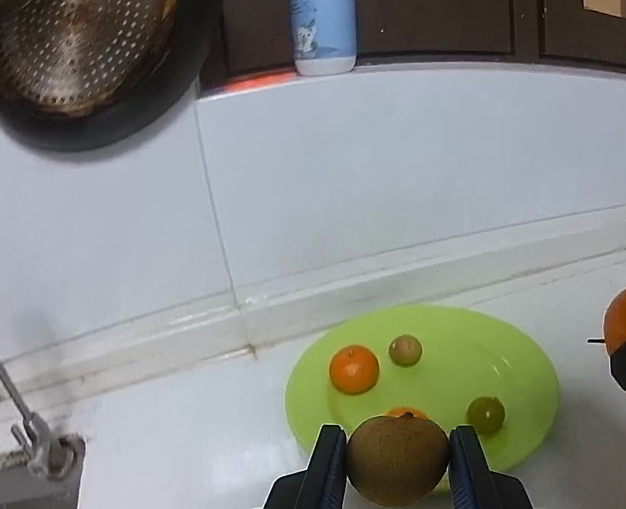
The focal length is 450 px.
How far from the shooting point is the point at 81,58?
0.289m

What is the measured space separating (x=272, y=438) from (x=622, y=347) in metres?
0.276

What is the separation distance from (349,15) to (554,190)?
315mm

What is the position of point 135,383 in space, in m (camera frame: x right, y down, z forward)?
(-0.188, 0.125, 0.427)

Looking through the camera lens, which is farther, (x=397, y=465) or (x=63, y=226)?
(x=63, y=226)

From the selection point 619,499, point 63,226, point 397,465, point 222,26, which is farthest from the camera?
point 222,26

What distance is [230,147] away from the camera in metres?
0.387

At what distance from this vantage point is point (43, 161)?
346 millimetres

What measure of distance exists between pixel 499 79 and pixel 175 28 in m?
0.315

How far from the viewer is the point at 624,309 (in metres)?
0.130

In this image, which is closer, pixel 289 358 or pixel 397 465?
pixel 397 465

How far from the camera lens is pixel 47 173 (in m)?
0.351

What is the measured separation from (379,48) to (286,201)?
0.646ft

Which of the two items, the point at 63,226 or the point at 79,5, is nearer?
the point at 79,5

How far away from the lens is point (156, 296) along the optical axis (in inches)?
16.56

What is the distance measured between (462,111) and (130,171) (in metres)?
0.320

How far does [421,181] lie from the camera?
44.2 cm

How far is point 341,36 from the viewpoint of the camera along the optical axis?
0.379 m

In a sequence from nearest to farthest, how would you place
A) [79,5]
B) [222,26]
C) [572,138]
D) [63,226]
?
[79,5]
[63,226]
[222,26]
[572,138]

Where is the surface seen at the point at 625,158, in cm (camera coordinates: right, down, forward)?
(40.8, -14.8, 48.9)

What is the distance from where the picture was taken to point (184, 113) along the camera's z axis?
1.203 ft

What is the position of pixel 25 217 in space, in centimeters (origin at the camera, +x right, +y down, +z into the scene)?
(-27.1, -4.4, 35.8)

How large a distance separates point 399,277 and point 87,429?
35.4 cm
